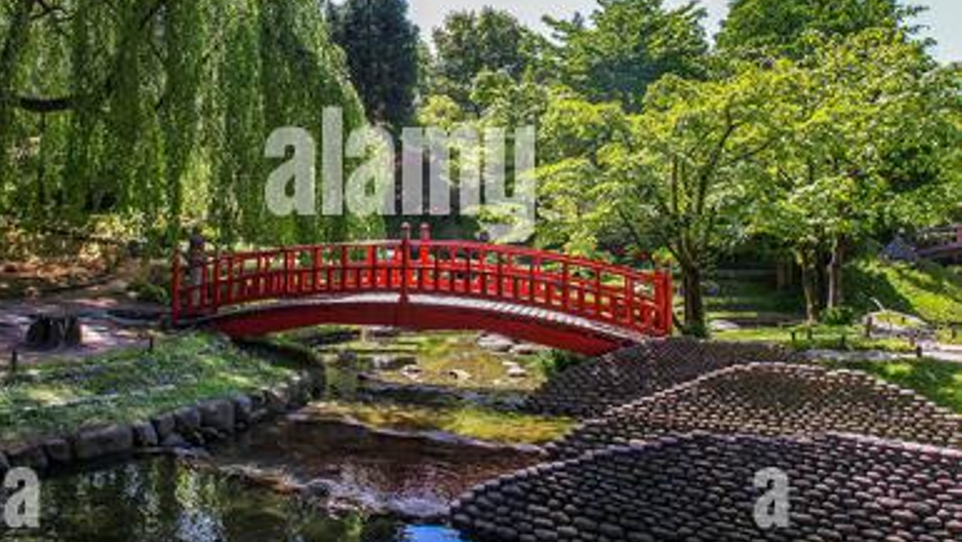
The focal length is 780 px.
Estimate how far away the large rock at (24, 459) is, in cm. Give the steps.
Opposite edges: (6, 453), (47, 460)
Real size ≈ 39.7 cm
Apparent size = √((47 − 6)² + (460 − 453)²) = 42 px
Distance from the camera = focal length × real size / apparent size = 780 × 39.7 / 42 = 737.3 cm
